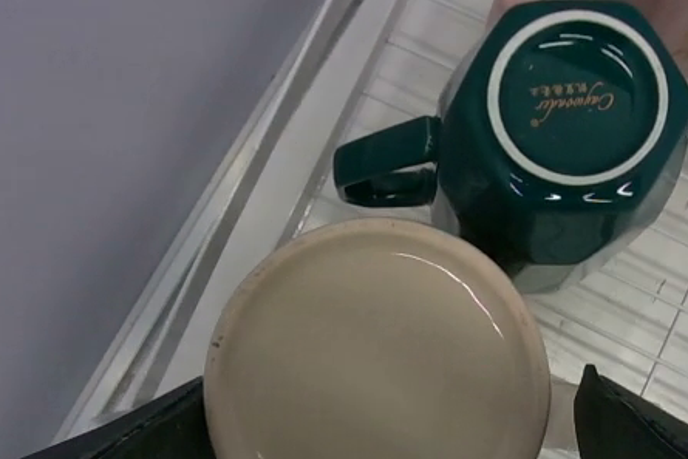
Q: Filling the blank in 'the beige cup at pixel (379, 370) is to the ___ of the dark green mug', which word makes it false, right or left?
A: Right.
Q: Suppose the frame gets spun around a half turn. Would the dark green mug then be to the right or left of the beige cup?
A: Left.
